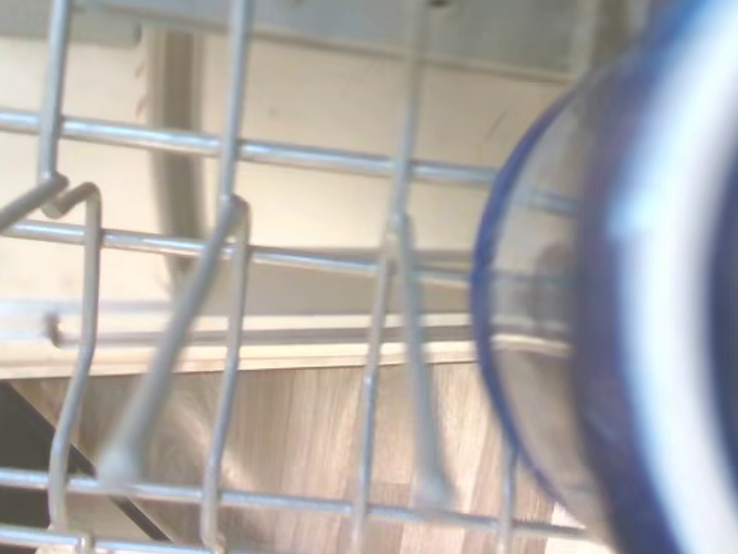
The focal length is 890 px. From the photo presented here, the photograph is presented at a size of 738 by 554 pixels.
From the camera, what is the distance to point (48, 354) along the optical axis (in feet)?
1.485

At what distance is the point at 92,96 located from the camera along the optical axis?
0.414 m

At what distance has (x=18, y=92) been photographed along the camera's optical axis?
0.395 metres

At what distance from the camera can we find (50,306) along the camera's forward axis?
44.5cm

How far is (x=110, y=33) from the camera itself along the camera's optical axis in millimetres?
403

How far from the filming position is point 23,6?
37.7 centimetres

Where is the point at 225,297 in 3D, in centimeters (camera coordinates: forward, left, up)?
(45.6, 7.2, -1.0)

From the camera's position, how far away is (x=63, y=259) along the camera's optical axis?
0.438m

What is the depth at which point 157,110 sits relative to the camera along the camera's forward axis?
1.393 feet

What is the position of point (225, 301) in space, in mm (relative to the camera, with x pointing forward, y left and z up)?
(456, 72, -12)

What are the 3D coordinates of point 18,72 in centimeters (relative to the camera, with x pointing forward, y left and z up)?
(39.2, 15.0, 8.8)

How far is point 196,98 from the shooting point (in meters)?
0.427
